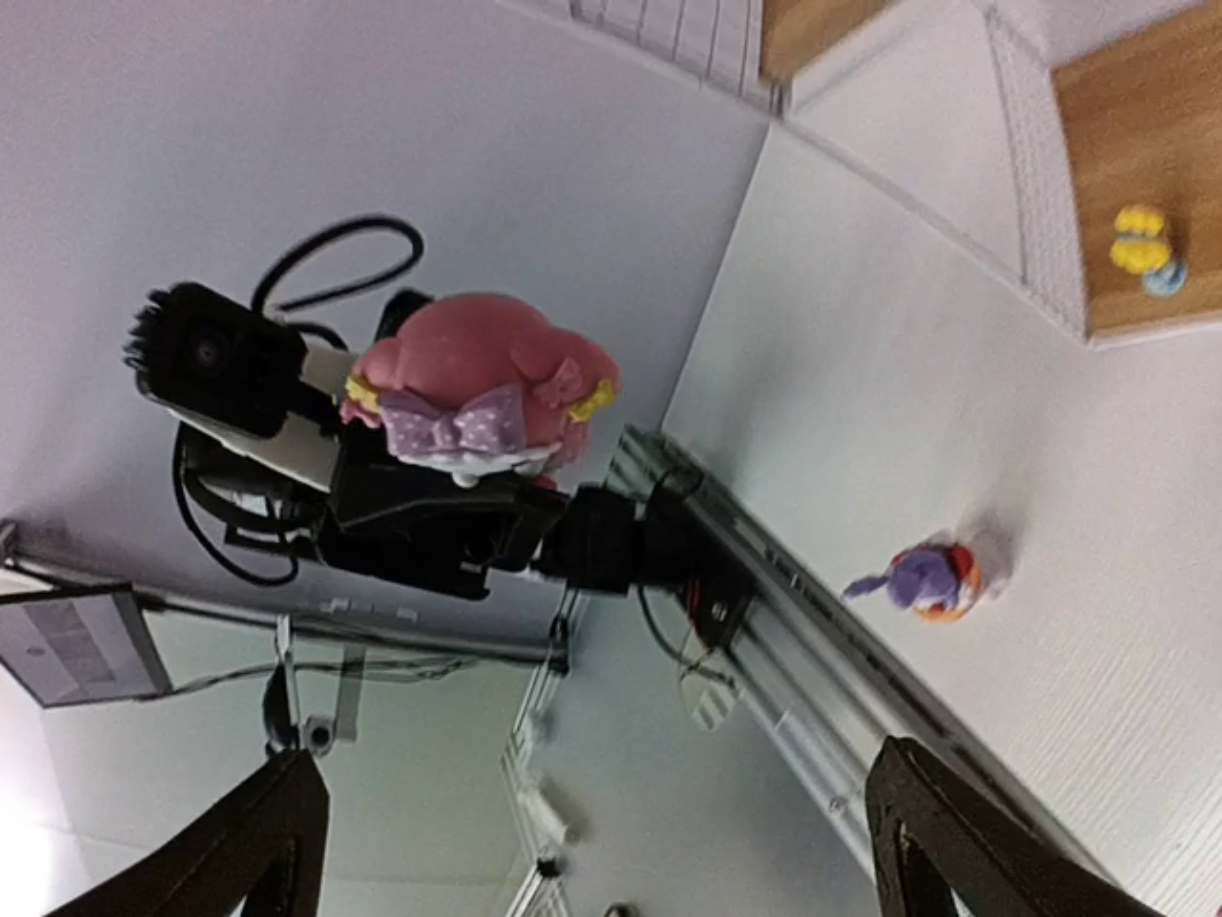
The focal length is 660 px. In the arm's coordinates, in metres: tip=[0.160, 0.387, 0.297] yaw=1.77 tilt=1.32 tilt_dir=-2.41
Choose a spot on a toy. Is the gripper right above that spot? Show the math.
Toy: at (482, 390)
Going straight down, the gripper lands at: (1173, 704)
Offset right in the picture ≈ -0.004 m
Offset up in the picture ≈ 0.073 m
Picture right, in the arm's axes = (cos(yaw), sin(yaw)) = (cos(1.77), sin(1.77)) = (-0.198, 0.980)
Picture up, in the arm's axes = (-sin(yaw), cos(yaw)) = (-0.980, -0.198)
Move = offset right * picture right + offset up * picture up = -0.004 * (-0.198, 0.980) + 0.073 * (-0.980, -0.198) = (-0.071, -0.018) m
Goal = tip + move = (0.160, 0.387) + (-0.071, -0.018) = (0.089, 0.369) m
Length of the move = sqrt((-0.071)^2 + (-0.018)^2) = 0.073 m
Lined up (within 0.02 m)? 0.073 >= 0.02, so no
